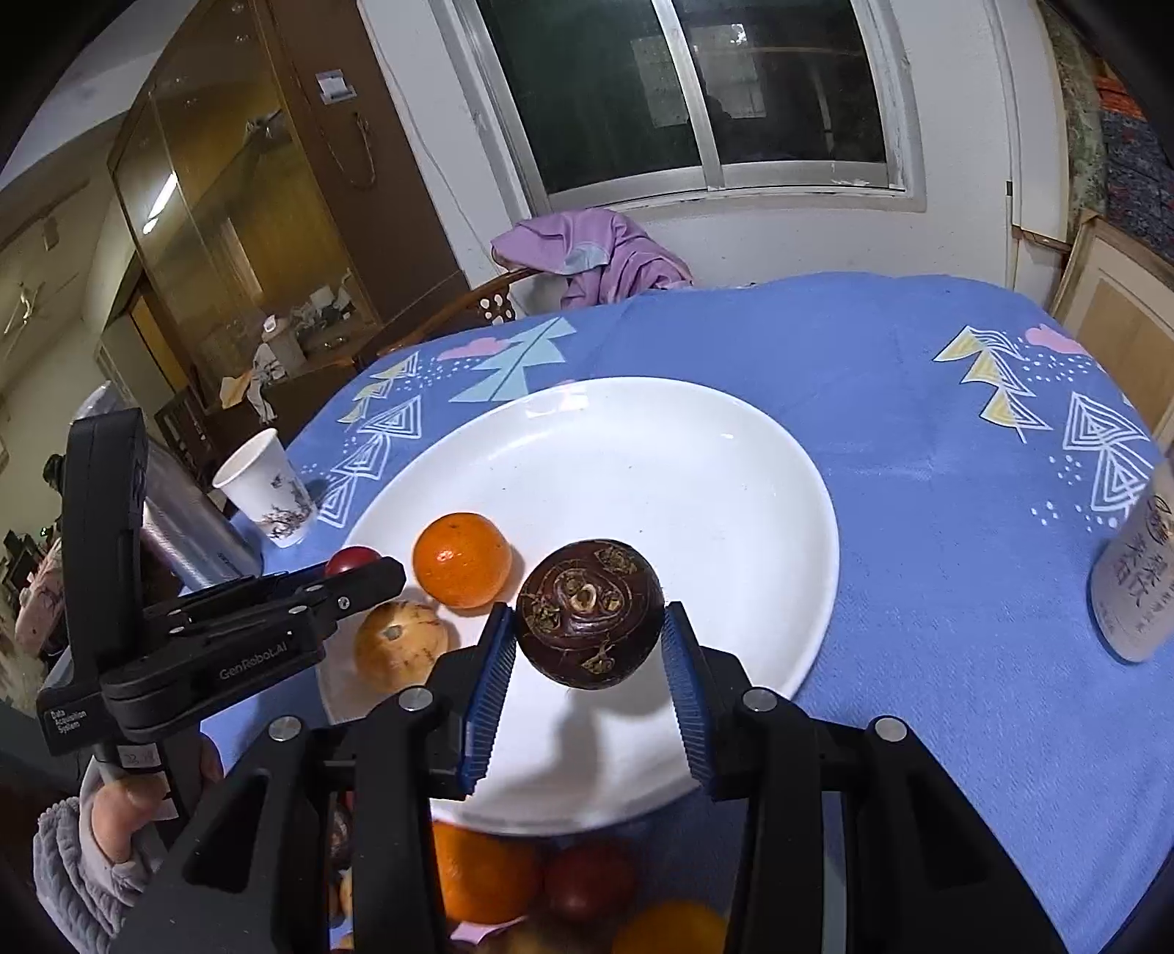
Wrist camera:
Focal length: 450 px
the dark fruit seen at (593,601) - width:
0.038m
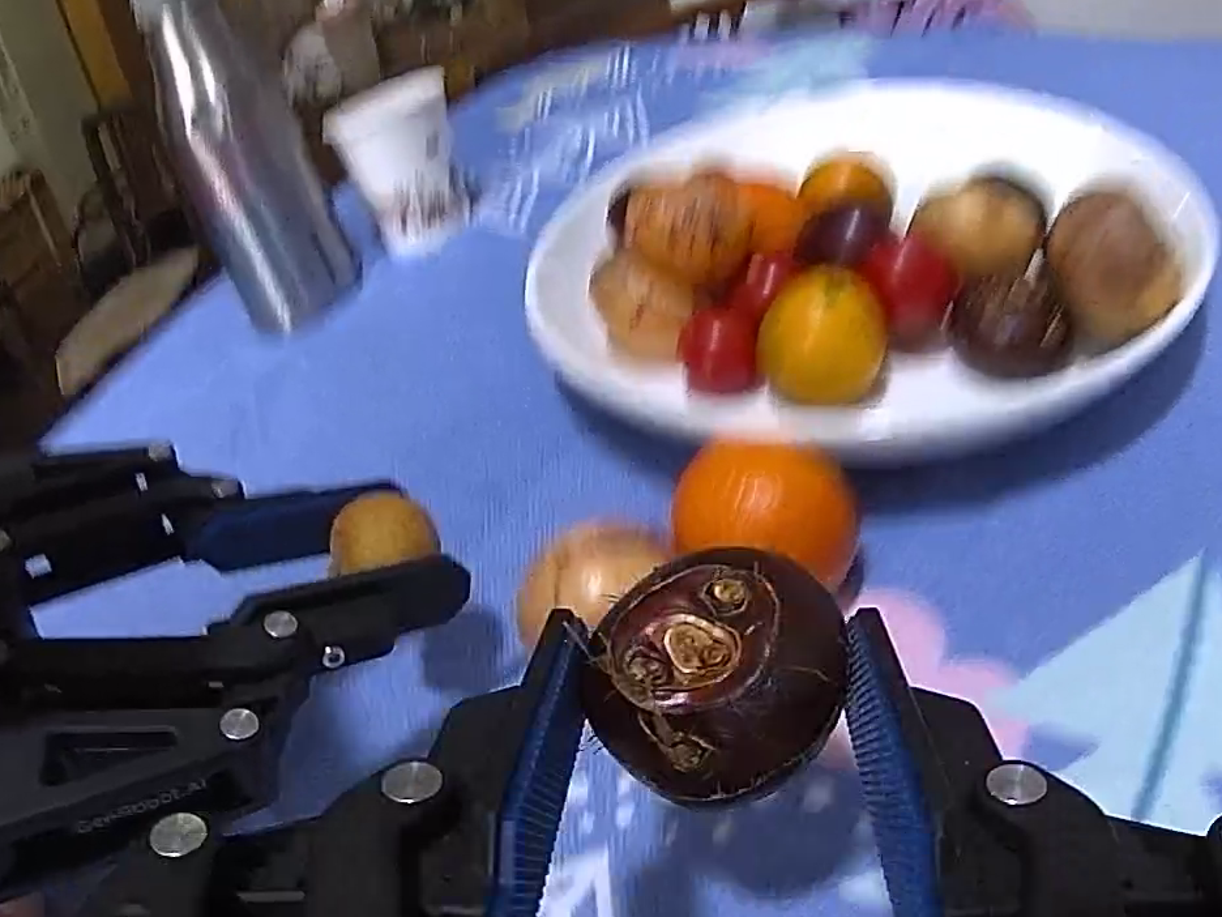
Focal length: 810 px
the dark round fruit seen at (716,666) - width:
0.041m
